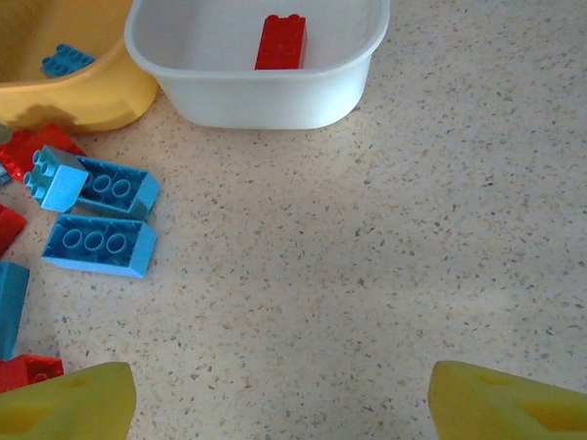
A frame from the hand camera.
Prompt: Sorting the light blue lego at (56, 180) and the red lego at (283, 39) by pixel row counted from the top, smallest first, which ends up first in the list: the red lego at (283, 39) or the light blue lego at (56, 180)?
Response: the red lego

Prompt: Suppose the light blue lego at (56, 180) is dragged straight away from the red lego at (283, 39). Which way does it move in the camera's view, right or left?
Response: left

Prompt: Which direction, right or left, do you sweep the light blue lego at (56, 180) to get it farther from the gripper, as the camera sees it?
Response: left

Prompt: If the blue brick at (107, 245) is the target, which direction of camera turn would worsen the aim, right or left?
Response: right

